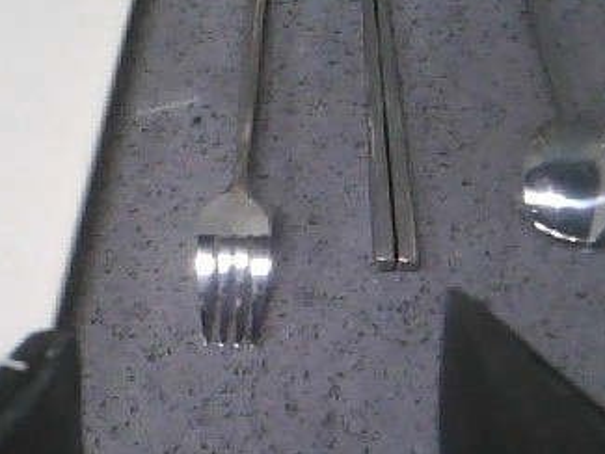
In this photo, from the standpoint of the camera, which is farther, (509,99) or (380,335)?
(509,99)

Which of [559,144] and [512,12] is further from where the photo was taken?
[512,12]

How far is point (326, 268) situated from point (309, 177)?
37mm

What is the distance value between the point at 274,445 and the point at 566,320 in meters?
0.098

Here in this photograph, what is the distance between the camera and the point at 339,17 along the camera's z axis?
1.191 ft

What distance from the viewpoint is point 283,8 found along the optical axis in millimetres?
367

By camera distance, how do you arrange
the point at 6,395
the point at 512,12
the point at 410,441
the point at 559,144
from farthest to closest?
1. the point at 512,12
2. the point at 559,144
3. the point at 410,441
4. the point at 6,395

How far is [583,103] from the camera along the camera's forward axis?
1.113 feet

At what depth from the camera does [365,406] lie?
276mm

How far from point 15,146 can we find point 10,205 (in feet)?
0.086

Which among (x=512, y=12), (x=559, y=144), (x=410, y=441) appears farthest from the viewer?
(x=512, y=12)

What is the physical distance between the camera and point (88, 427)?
27.2cm

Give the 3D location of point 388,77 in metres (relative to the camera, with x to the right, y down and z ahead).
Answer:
(0.032, -0.056, 0.341)

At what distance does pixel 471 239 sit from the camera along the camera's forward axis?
307 millimetres

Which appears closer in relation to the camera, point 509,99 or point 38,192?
point 38,192

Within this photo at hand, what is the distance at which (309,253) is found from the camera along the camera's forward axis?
0.304 m

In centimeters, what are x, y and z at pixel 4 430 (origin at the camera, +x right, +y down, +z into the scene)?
(-2.8, 1.9, 8.8)

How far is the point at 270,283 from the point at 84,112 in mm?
99

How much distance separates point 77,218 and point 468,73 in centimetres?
15.5

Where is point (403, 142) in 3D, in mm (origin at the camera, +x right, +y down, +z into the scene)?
(36, -30, 328)

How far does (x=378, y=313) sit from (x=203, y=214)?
0.067 metres

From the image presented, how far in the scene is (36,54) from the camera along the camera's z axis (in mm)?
349

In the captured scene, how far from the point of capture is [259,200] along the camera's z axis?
315 millimetres
